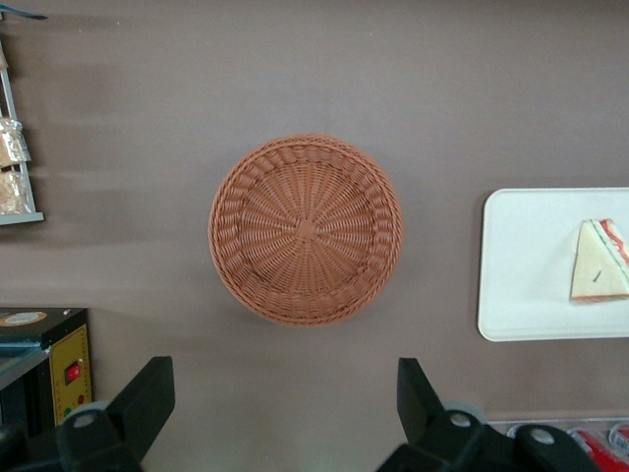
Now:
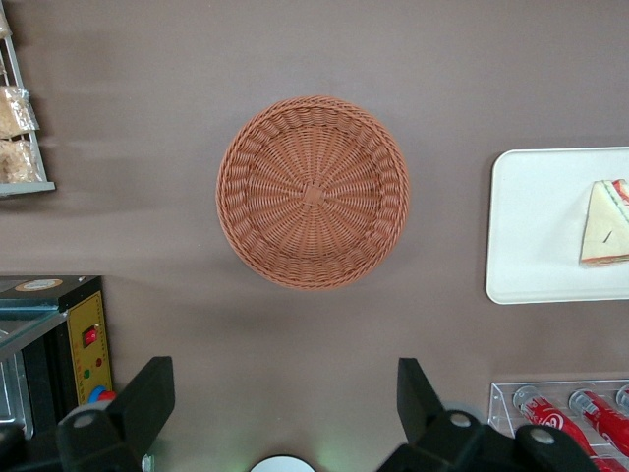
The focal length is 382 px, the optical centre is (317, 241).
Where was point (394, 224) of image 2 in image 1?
[387, 261]
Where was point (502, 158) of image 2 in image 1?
[493, 197]
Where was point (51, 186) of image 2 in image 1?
[40, 217]
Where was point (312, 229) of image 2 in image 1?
[304, 264]
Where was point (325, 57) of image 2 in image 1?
[321, 95]
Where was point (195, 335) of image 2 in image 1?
[182, 370]
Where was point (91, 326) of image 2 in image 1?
[75, 362]
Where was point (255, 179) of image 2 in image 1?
[248, 213]
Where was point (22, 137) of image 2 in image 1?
[12, 168]
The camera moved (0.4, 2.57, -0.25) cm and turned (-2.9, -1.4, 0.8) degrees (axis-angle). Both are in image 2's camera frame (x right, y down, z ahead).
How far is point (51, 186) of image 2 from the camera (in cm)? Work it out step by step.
Match in image 1: (40, 217)
Lens distortion: small
Corrected for the turn = (40, 217) rotated by (2.9, 1.4, -0.8) degrees = (52, 202)
Disparity in y = 202 - 186 = 16 px
Pixels from centre = 202 - 241 = -39 px
Depth = (focal length * move down - pixels from centre * move ahead) / disparity = (382 * 2.57 - (-39) * (-0.25)) / 16 = (981.74 - 9.75) / 16 = 971.99 / 16 = 60.7 cm
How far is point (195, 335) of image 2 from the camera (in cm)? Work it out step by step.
Match in image 1: (182, 370)
Lens distortion: small
Corrected for the turn = (182, 370) rotated by (2.9, 1.4, -0.8) degrees = (196, 350)
Disparity in y = 350 - 335 = 15 px
Pixels from centre = 350 - 241 = 109 px
Depth = (focal length * move down - pixels from centre * move ahead) / disparity = (382 * 2.57 - 109 * (-0.25)) / 15 = (981.74 - (-27.25)) / 15 = 1008.99 / 15 = 67.3 cm
